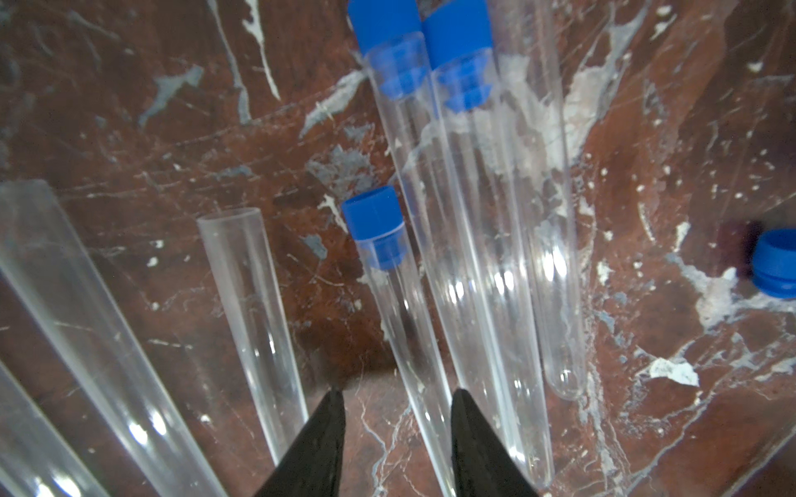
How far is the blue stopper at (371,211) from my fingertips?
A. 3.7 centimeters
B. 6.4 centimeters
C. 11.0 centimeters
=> B.
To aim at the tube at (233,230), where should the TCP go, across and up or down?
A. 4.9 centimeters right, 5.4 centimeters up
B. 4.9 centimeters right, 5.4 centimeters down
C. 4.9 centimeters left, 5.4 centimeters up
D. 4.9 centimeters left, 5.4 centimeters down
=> C.
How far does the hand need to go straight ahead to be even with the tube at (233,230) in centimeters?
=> 1.5 centimeters
